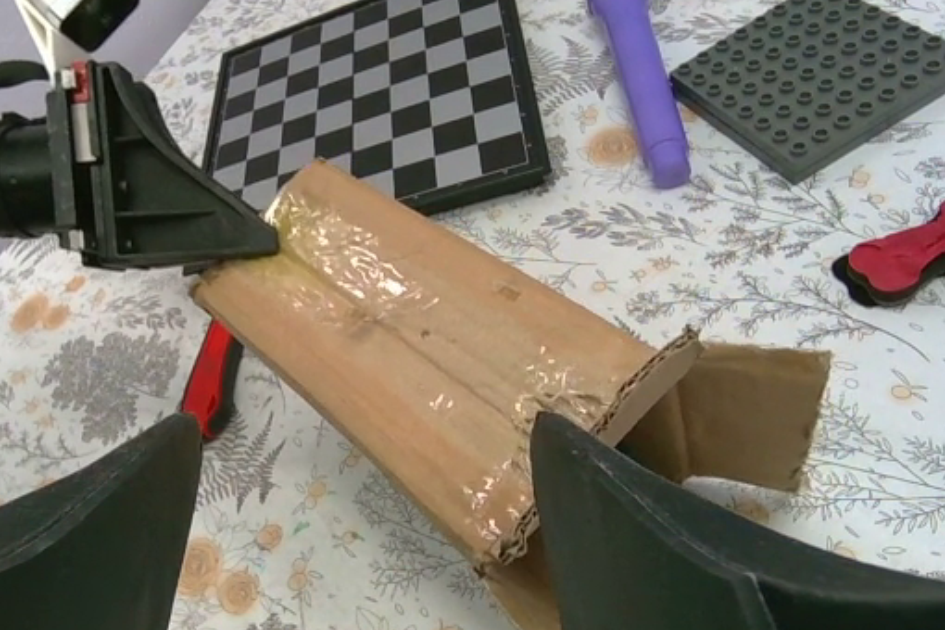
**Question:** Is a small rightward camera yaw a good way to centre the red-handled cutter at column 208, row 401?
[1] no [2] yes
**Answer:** [1] no

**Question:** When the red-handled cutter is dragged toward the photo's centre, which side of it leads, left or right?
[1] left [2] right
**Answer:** [2] right

